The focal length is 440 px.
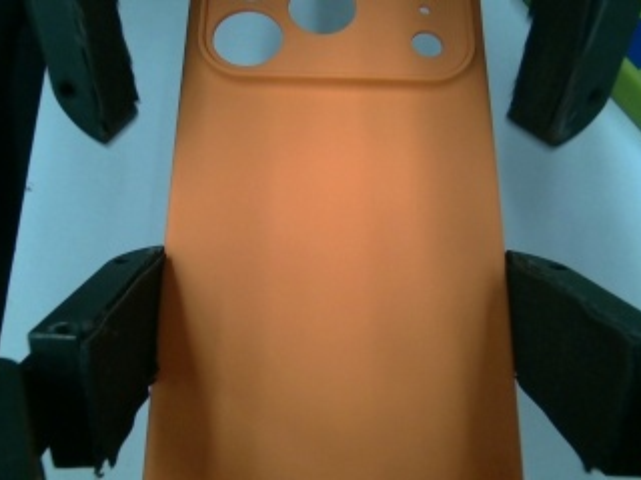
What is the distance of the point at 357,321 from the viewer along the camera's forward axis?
8.0cm

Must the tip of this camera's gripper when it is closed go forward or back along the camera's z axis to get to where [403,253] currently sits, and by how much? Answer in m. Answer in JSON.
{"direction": "back", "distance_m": 0.028}

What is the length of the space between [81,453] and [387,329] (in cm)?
5.2

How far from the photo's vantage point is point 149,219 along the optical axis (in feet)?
0.55

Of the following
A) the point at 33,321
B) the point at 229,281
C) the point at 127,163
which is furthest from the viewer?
the point at 127,163

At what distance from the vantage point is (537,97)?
0.10m

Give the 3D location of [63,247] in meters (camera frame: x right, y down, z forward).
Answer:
(-0.100, 0.003, 0.161)

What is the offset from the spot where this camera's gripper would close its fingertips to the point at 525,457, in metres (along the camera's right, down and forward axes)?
(0.068, 0.067, 0.038)

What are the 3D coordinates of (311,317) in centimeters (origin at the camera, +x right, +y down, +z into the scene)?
(-0.2, 1.4, 8.0)

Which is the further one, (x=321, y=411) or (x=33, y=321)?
(x=33, y=321)

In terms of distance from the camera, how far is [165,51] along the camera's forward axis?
0.19 m

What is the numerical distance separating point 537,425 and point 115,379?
14.5cm

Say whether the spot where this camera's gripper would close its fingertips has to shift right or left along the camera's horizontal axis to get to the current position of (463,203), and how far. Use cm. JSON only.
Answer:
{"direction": "right", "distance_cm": 2.8}

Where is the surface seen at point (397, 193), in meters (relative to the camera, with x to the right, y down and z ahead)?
(0.015, -0.009, 0.087)

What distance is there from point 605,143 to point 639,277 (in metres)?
0.06

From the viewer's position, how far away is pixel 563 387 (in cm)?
7.1

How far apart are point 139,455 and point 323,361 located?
98mm

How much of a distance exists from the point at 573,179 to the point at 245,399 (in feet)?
0.55

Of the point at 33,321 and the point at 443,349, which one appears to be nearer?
the point at 443,349

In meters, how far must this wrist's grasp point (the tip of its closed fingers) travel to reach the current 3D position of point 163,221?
0.08

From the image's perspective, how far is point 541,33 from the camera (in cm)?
10.1

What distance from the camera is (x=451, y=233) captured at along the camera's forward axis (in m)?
0.09

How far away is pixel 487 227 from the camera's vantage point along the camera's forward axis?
3.43 inches

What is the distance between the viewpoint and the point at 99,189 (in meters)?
0.17

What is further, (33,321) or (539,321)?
(33,321)

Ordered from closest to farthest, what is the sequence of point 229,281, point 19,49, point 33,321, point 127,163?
point 229,281, point 33,321, point 127,163, point 19,49
